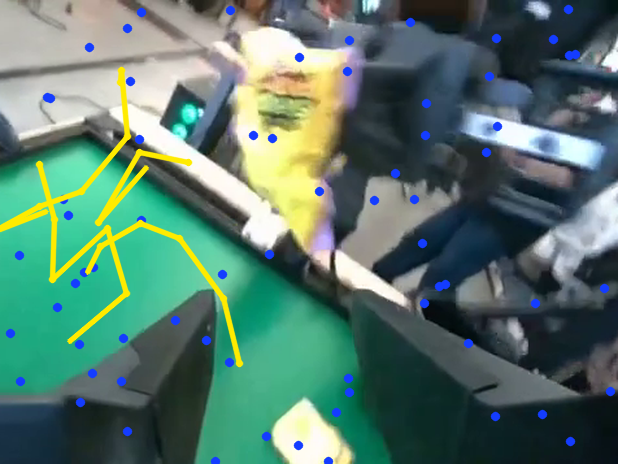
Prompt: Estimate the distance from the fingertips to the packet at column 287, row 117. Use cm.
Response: 7.5 cm from the fingertips.

